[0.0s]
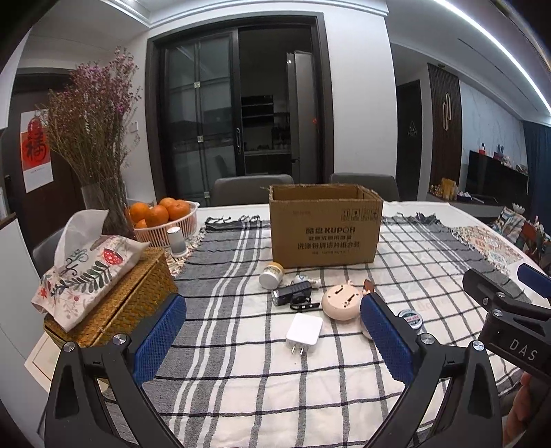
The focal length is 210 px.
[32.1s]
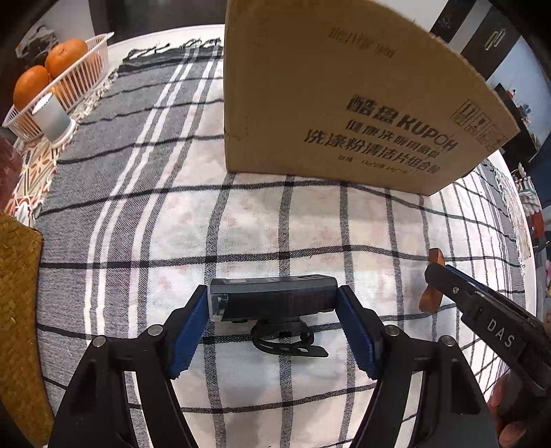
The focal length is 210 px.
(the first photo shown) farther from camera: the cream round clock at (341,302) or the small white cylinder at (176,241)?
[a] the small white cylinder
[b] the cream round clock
[a]

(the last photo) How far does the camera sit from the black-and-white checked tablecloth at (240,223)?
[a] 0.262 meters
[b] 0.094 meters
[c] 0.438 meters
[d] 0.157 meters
[d]

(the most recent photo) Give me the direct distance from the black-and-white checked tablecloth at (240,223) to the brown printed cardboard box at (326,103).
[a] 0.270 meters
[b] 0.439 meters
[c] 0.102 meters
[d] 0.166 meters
[c]

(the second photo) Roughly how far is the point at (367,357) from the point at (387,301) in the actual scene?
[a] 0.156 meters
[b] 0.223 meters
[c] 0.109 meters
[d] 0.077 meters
[c]

